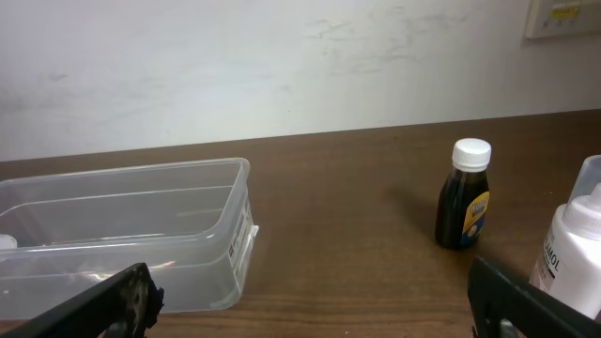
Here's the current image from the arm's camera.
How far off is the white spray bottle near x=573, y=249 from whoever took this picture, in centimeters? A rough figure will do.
19 centimeters.
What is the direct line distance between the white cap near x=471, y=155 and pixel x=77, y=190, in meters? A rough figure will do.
0.44 meters.
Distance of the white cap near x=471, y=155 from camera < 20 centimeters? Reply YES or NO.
NO.
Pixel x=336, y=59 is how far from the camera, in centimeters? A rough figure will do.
58 centimeters.
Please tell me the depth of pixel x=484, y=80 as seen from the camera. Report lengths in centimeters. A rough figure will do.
56 centimeters.
